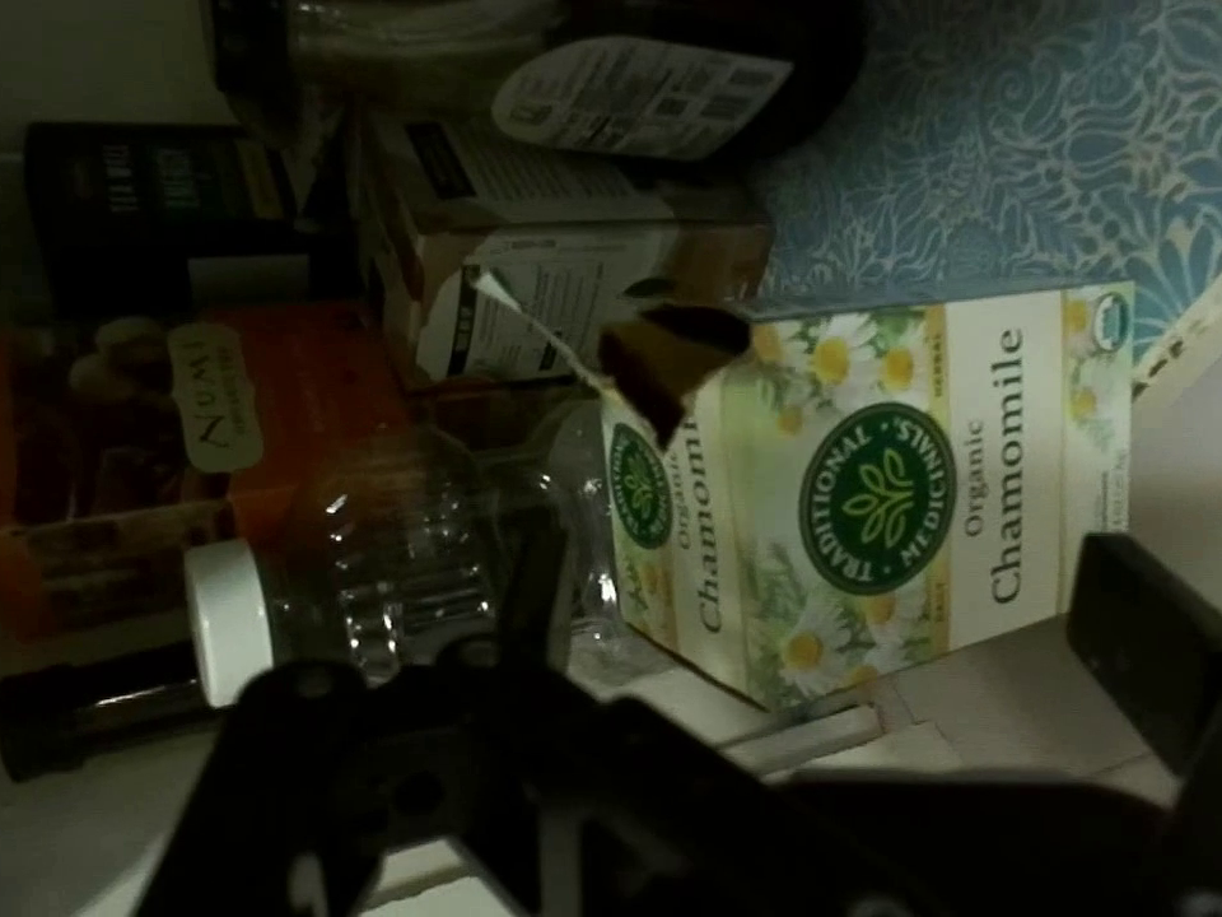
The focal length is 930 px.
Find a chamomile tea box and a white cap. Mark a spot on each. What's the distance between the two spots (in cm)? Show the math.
Chamomile tea box: pixel (926, 473), depth ≈ 19.7 cm
White cap: pixel (232, 624), depth ≈ 21.8 cm
Gap across the image ≈ 15.9 cm
Depth gap = 21.8 - 19.7 = 2.1 cm
Straight-line distance = √(gap across the image² + depth gap²) = √(15.9² + 2.1²) = 16.0 cm
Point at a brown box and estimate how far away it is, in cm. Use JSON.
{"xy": [569, 269], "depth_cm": 31.1}
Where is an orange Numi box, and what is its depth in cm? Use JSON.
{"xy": [189, 434], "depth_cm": 30.0}
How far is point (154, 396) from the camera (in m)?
0.305
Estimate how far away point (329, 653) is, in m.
0.226
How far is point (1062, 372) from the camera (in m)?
0.213
